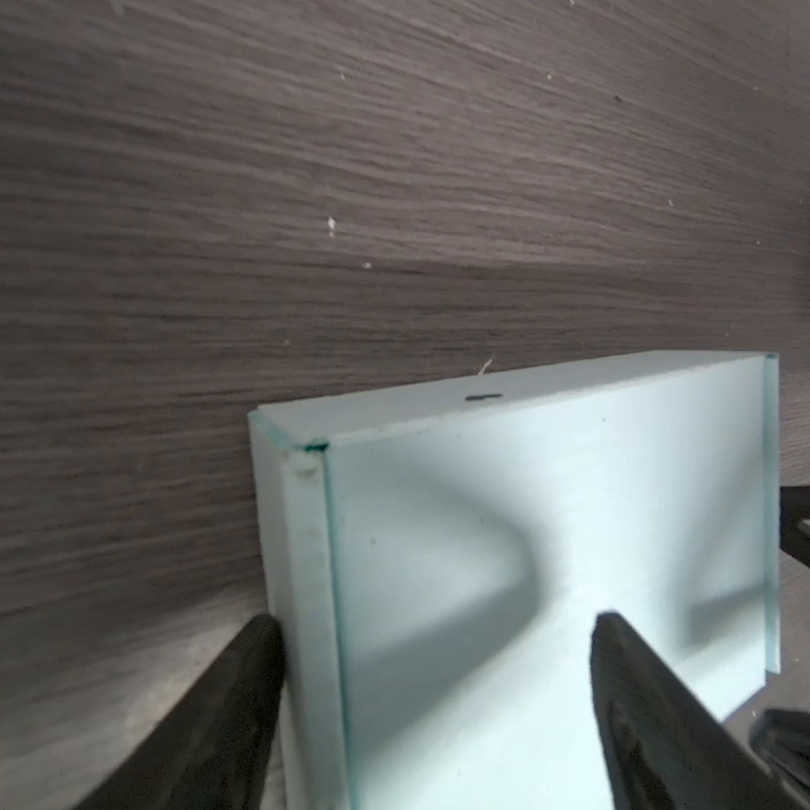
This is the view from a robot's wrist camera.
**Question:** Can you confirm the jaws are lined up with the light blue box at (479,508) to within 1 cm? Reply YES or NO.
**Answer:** NO

